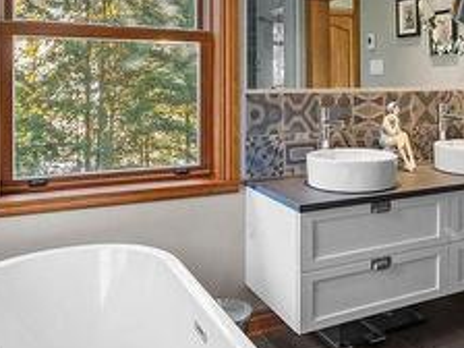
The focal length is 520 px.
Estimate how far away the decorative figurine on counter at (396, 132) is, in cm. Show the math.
Endpoints: (388, 102), (411, 171)
True size ≈ 37.1 cm
Size in pixels = √((411 − 388)² + (171 − 102)²) = 73 px
Distance = focal length × true size ÷ size in pixels = 520 × 37.1 ÷ 73 = 264.3 cm
